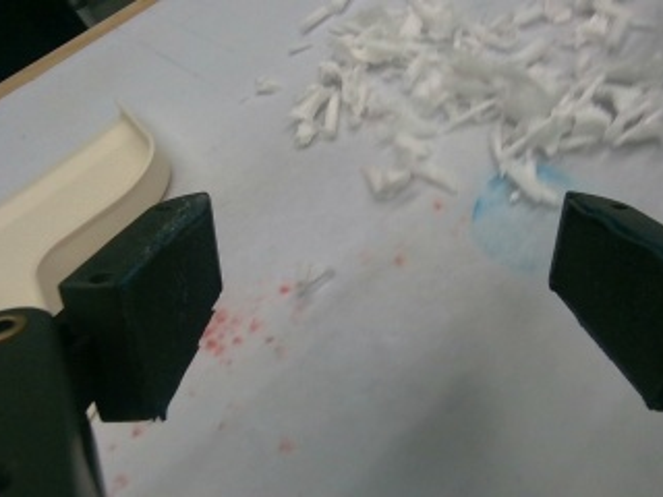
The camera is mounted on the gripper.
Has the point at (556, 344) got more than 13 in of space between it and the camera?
No
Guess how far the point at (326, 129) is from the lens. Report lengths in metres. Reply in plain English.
The point at (326, 129) lies at roughly 0.229 m from the camera.
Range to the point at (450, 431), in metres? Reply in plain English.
From the lens, the point at (450, 431) is about 0.130 m away.
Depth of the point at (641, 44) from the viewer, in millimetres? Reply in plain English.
Seen from the camera, the point at (641, 44) lies at a depth of 197 mm.
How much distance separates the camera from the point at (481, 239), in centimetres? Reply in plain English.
The estimated depth of the point at (481, 239) from the camera is 16.4 cm.
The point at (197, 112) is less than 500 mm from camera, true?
Yes
